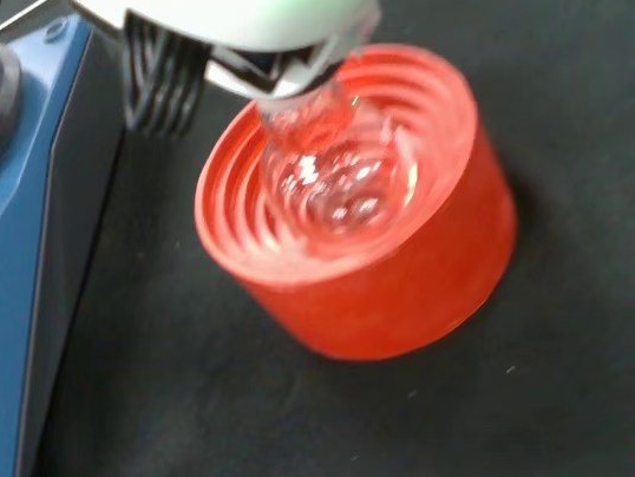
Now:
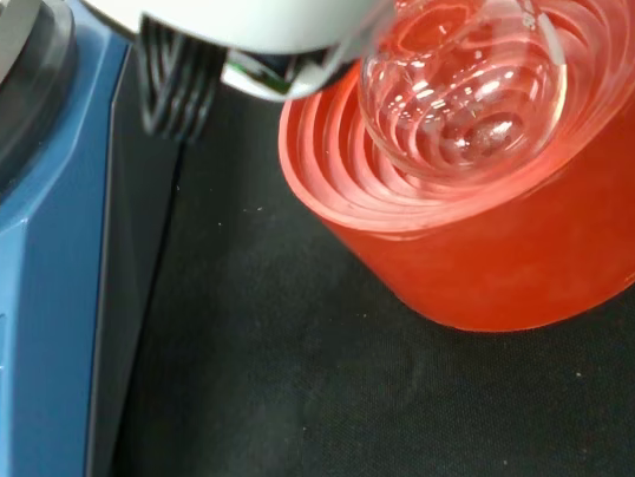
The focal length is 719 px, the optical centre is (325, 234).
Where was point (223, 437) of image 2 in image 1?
[135, 437]
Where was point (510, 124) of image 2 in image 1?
[376, 200]
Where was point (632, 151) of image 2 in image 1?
[450, 236]
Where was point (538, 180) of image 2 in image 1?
[383, 253]
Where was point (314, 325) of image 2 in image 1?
[217, 347]
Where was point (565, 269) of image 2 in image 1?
[405, 316]
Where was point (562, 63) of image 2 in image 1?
[412, 162]
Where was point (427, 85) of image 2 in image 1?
[313, 170]
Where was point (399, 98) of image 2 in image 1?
[290, 179]
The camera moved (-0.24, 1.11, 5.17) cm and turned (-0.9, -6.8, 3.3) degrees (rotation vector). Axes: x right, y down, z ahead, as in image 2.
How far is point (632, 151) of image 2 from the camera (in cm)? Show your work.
Match in image 1: (450, 236)
Lens distortion: small
Without the rotation = (450, 236) rotated by (0.9, 6.8, -3.3) degrees = (540, 215)
Shift in x = 540 − 632 = -92 px
Pixels from centre = 540 − 325 = 215 px
Depth = (focal length × move right − pixels from centre × move ahead) / shift = (719 × (-0.24) − 215 × 5.17) / (-92) = (-172.56 − 1111.55) / (-92) = -1284.11 / (-92) = 14.0 cm
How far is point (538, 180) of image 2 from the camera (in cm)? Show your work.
Match in image 1: (383, 253)
Lens distortion: small
Without the rotation = (383, 253) rotated by (0.9, 6.8, -3.3) degrees = (471, 236)
Shift in x = 471 − 538 = -67 px
Pixels from centre = 471 − 325 = 146 px
Depth = (focal length × move right − pixels from centre × move ahead) / shift = (719 × (-0.24) − 146 × 5.17) / (-67) = (-172.56 − 754.82) / (-67) = -927.38 / (-67) = 13.8 cm
